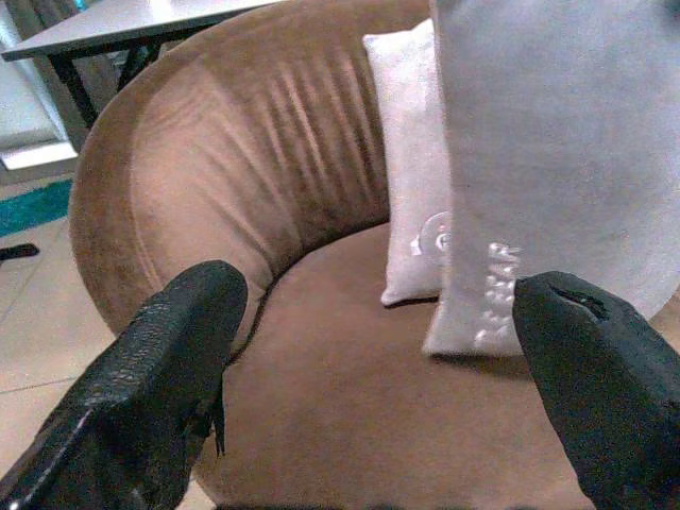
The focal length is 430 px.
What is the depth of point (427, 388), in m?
0.51
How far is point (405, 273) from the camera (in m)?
0.58
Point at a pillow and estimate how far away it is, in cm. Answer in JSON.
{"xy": [400, 55], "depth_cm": 63.4}
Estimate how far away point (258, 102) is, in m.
0.67
